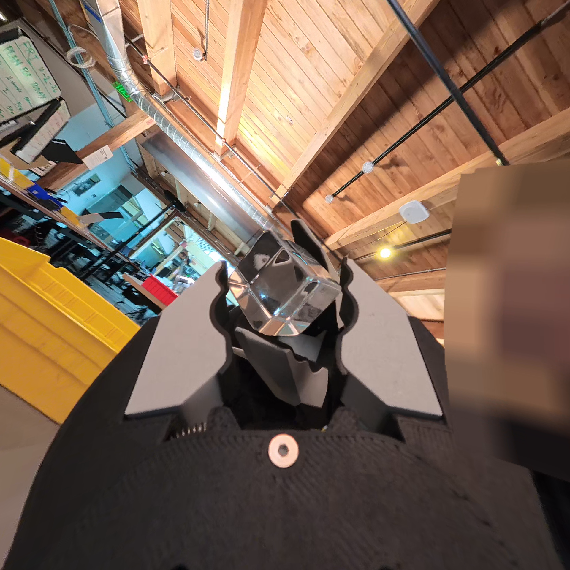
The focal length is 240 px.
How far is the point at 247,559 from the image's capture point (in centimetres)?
3.7

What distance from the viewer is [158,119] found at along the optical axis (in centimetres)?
366.3

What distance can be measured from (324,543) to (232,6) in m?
3.321

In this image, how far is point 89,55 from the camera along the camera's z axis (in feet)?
12.969

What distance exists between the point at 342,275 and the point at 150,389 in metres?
0.095

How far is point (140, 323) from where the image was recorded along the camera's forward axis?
127.30 inches

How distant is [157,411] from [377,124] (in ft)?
10.336

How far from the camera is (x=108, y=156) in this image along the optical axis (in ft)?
12.611

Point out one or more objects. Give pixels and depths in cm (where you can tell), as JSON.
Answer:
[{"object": "clear cube", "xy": [283, 290]}, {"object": "wooden ceiling", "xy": [308, 92], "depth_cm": 270.2}, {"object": "yellow bin", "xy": [46, 324], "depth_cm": 28.9}]

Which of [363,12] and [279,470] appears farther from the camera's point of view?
[363,12]

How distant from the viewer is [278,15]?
2307mm

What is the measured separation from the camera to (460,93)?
1.470 m

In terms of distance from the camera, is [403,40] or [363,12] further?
[363,12]

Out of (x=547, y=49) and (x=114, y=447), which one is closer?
(x=114, y=447)

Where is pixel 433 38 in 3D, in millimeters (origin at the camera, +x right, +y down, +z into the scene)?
(1124, -1866, 1812)

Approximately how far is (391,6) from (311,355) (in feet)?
6.941

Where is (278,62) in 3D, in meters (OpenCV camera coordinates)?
(-0.077, -2.464, 2.652)

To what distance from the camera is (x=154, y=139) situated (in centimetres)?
426.2
